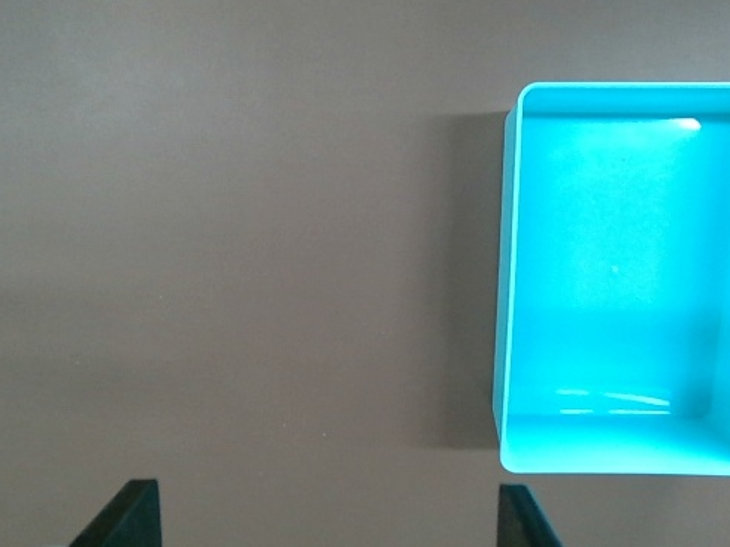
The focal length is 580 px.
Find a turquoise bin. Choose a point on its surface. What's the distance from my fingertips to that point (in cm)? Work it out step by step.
Where the fingertips would meet: at (334, 496), depth ≈ 16.4 cm
Turquoise bin: at (662, 205), depth ≈ 54.6 cm
Ahead = object depth - fingertip depth = 54.6 - 16.4 = 38.2 cm
Right of the fingertips ≈ 28.6 cm
Down from the fingertips ≈ -13.7 cm
Distance = √(ahead² + right² + down²) = √(38.2² + 28.6² + (-13.7)²) = 49.6 cm
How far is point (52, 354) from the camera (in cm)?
59.5
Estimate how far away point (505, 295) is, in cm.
50.3
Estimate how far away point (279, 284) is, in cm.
57.3
